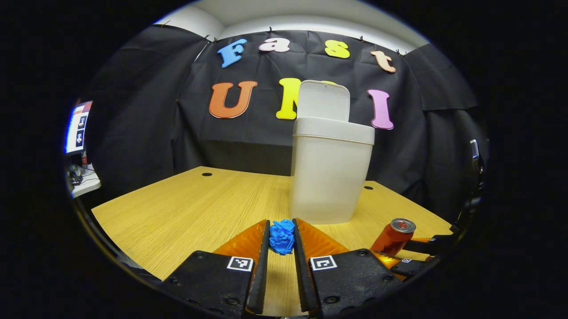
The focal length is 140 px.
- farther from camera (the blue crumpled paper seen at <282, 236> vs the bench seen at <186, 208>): The bench
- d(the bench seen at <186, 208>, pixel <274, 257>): 272 millimeters
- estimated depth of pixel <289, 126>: 696 millimeters
